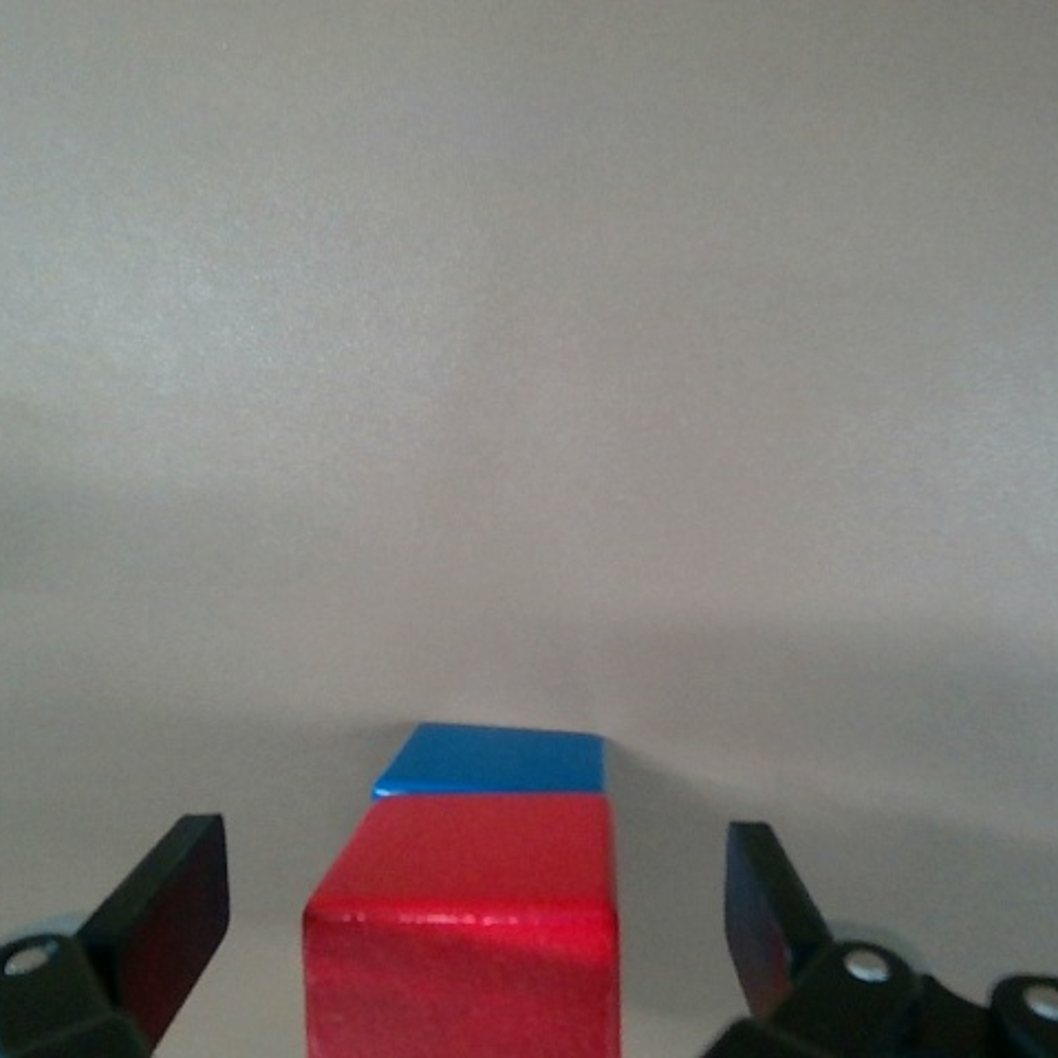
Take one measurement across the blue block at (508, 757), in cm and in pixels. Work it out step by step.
True size ≈ 5.4 cm
Opposite edges: (390, 761), (606, 755)
Size in pixels = √((606 - 390)² + (761 - 755)²) = 216 px
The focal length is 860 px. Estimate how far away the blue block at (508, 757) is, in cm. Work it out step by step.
Depth = focal length × true size / size in pixels = 860 × 5.4 / 216 = 21.5 cm
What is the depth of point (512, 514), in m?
0.23
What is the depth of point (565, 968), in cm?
13.3
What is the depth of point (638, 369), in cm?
22.4
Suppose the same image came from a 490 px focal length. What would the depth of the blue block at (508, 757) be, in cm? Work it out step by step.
Depth = focal length × true size / size in pixels = 490 × 5.4 / 216 = 12.2 cm
